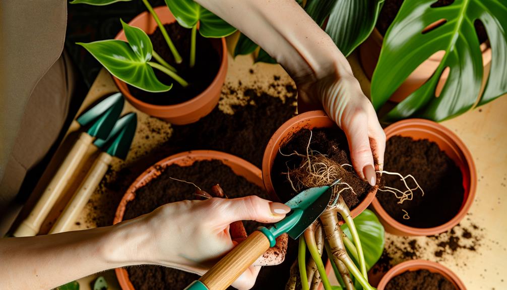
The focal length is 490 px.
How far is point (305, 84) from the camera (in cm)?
63.3
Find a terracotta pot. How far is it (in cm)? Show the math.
Location: (418, 73)
Edges: (361, 61), (487, 74)
Apparent size = sqrt((487 - 361)^2 + (74 - 61)^2) = 127 px
Actual size: about 18.4 cm
Distance = focal length * actual size / apparent size = 490 * 18.4 / 127 = 71.0 cm
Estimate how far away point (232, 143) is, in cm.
75.3
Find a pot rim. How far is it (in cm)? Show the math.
Location: (466, 164)
Edges: (427, 234), (438, 124)
Apparent size = sqrt((438 - 427)^2 + (234 - 124)^2) = 111 px
Actual size: about 14.9 cm
Distance = focal length * actual size / apparent size = 490 * 14.9 / 111 = 65.8 cm
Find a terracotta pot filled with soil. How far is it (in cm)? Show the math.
Location: (195, 76)
Edges: (163, 6), (192, 121)
Apparent size = sqrt((192 - 163)^2 + (121 - 6)^2) = 119 px
Actual size: about 17.9 cm
Distance = focal length * actual size / apparent size = 490 * 17.9 / 119 = 73.7 cm
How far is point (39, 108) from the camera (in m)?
0.724
